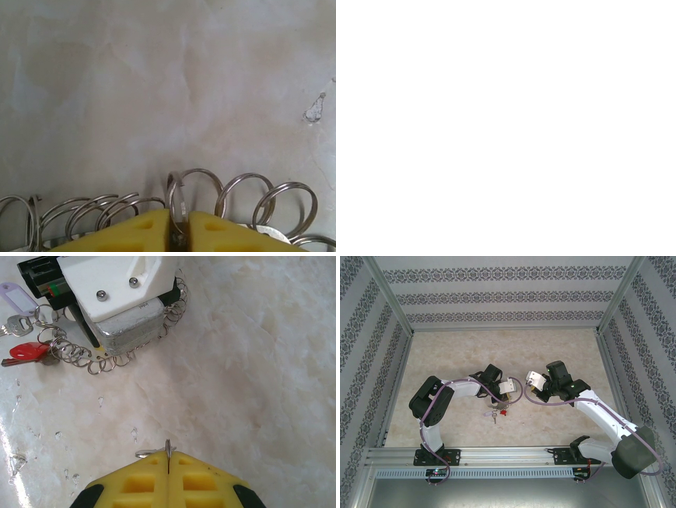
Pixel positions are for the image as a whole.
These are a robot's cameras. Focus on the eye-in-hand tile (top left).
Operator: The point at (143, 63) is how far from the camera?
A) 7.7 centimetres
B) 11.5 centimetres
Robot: B
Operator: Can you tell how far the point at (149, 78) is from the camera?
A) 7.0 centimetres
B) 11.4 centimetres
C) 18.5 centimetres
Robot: B
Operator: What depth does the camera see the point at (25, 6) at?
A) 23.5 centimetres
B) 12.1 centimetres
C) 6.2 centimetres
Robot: B
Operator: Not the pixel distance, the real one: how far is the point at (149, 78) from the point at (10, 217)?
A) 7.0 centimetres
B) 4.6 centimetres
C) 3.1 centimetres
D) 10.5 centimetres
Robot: A
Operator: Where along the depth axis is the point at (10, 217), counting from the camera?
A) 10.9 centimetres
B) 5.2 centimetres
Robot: A
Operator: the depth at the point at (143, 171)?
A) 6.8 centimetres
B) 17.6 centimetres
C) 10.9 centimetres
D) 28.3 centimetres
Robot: C
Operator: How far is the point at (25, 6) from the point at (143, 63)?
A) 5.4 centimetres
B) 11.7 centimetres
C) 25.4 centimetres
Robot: A
